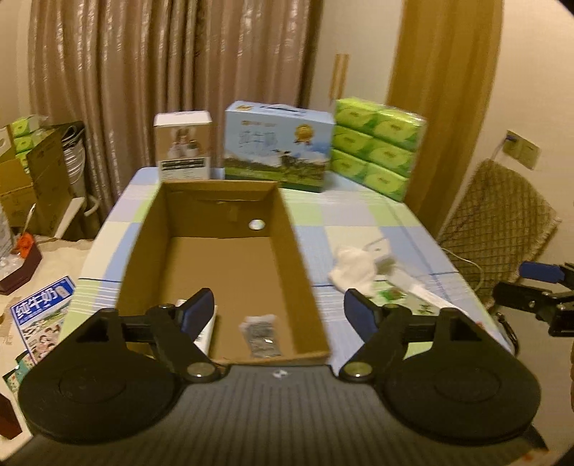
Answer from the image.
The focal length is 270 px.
how about pixel (368, 208), is it farther than 340 mm from the camera
True or false?
true
How much distance lies between pixel (368, 208) and pixel (57, 262), point to point? Roughly is fine.
1048 mm
In this image, which is closer: pixel (322, 180) or pixel (140, 391)?
pixel (140, 391)
